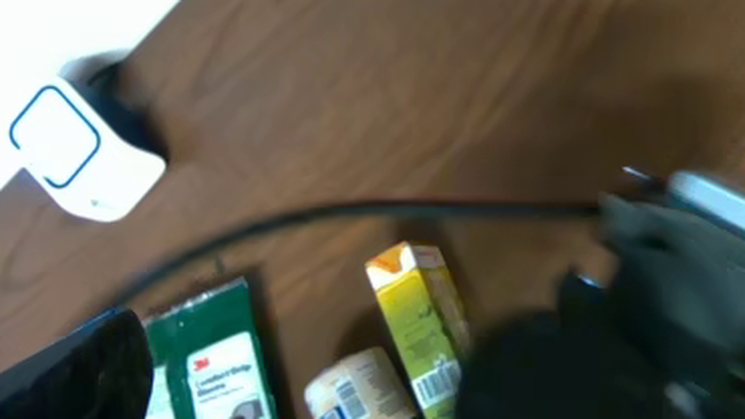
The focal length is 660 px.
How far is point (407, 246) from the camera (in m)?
0.470
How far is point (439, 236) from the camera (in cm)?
52.0
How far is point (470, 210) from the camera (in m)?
0.516
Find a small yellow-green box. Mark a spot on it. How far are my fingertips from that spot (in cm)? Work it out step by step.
Where the fingertips would meet: pixel (461, 356), depth ~ 9.5 cm
Small yellow-green box: pixel (409, 272), depth ~ 46.4 cm
Forward = object depth - fingertip depth = 46.4 - 9.5 = 36.9 cm
Right of the fingertips ~ -3.8 cm
Down from the fingertips ~ 7.6 cm
Total distance = sqrt(forward**2 + right**2 + down**2) = sqrt(36.9**2 + (-3.8)**2 + 7.6**2) = 37.9 cm
